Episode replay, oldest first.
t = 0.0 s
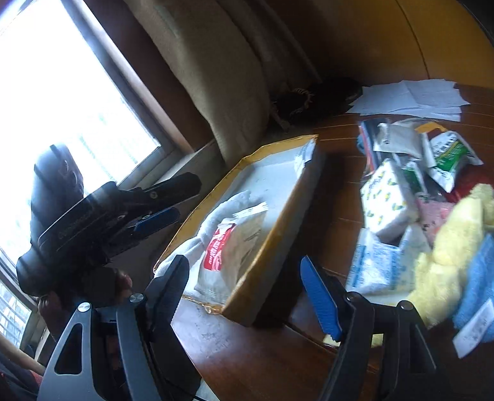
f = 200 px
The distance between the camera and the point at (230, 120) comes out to 0.407 meters.
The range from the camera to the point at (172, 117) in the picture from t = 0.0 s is 0.419 meters.
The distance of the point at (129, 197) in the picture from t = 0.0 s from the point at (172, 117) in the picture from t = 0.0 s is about 0.403 meters.
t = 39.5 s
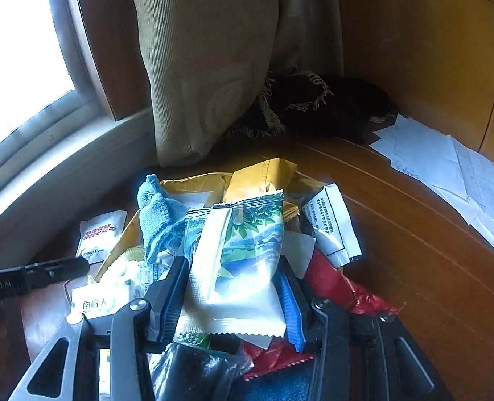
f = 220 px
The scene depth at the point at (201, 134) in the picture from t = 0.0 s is 0.460 meters.
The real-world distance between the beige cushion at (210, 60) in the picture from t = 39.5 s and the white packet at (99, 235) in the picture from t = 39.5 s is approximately 0.245 meters.
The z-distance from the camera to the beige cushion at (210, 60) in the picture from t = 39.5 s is 0.223 meters.
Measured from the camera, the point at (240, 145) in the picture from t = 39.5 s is 0.349 meters away.
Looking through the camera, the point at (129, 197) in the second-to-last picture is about 0.088 meters away.
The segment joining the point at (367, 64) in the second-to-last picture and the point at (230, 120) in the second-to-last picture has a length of 0.488 meters.
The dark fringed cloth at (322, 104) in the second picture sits 0.352 meters from the camera.
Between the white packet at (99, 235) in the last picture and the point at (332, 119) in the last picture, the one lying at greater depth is the point at (332, 119) in the last picture.
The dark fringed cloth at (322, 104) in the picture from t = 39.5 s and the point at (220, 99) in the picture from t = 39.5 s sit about 0.193 meters from each other.
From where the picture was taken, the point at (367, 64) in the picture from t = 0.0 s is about 0.422 meters away.
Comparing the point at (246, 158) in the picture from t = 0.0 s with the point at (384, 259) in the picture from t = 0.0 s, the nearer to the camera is the point at (384, 259) in the picture from t = 0.0 s.
